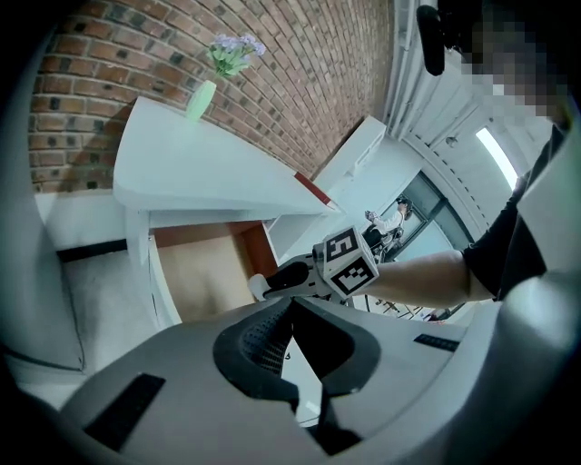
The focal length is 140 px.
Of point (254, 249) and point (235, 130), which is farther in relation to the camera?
point (235, 130)

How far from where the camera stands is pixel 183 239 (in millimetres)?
258

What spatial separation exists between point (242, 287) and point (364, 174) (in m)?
3.159

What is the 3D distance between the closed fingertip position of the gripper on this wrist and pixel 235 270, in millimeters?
337

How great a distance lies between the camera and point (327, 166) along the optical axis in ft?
5.643

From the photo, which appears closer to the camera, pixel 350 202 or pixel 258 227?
pixel 258 227

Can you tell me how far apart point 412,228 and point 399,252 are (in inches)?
25.17

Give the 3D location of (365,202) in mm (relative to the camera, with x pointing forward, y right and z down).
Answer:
(2733, 1609, -612)

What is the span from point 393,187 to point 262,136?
2.898m

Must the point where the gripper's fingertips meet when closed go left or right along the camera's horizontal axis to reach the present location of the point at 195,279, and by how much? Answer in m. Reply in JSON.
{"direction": "left", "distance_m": 0.236}

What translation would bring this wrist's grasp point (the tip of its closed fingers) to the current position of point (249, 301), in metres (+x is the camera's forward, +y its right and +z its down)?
(0.274, -0.137, 0.165)

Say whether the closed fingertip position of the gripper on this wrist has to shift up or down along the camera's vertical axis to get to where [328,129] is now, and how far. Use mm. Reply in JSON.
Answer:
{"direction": "up", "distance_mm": 1117}

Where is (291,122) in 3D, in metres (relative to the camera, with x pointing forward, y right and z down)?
(0.853, 0.005, -0.803)

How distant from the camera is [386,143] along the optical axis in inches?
91.69

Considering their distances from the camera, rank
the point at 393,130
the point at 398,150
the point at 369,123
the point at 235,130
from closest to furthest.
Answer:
the point at 235,130
the point at 369,123
the point at 393,130
the point at 398,150

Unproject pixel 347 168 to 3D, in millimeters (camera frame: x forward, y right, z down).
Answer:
(1621, 729, -817)

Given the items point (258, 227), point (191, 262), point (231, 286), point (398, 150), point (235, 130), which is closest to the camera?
point (191, 262)

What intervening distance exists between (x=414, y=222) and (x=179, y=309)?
154.76 inches

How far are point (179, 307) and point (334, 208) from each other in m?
0.812

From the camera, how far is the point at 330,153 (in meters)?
1.692

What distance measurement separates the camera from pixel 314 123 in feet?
3.319

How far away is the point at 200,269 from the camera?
0.299m

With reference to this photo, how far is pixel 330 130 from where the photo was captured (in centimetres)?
125.6

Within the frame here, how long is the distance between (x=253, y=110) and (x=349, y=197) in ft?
8.814

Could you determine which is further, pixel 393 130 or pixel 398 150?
pixel 398 150

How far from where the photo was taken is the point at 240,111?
1.826ft

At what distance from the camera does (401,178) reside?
2.343 m
